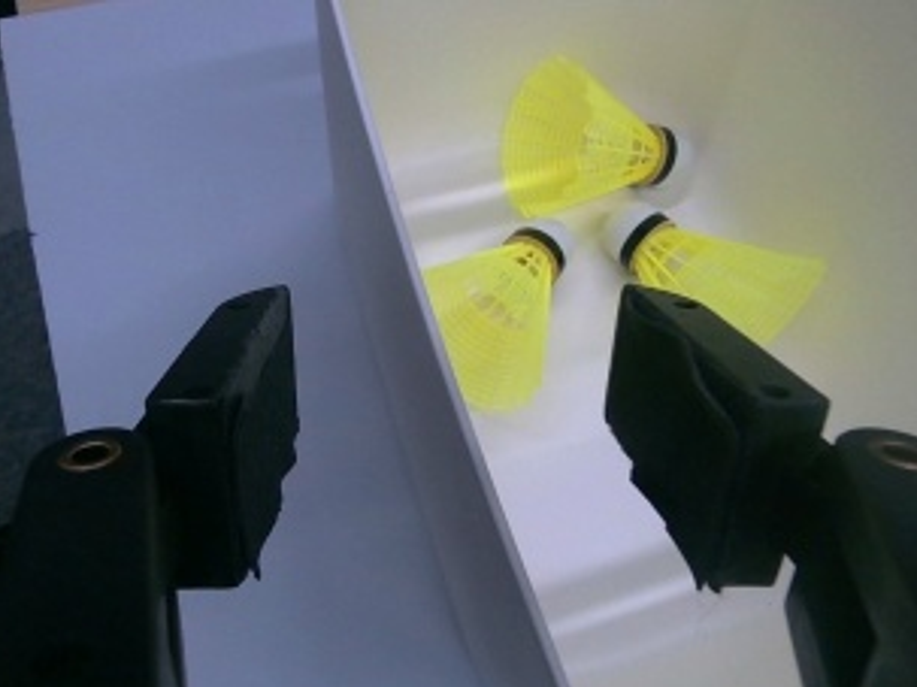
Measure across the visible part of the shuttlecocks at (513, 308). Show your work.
Real size ≈ 4.8 cm
Edges: (488, 252), (540, 368)
Apparent size = sqrt((540 - 488)^2 + (368 - 252)^2) = 127 px
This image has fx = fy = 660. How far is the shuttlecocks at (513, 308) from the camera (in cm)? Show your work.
Depth = focal length * real size / apparent size = 660 * 4.8 / 127 = 24.9 cm
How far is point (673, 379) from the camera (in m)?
0.090
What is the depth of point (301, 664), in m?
0.239
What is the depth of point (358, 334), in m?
0.282
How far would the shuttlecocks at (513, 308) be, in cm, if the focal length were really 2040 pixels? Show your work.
Depth = focal length * real size / apparent size = 2040 * 4.8 / 127 = 77.1 cm
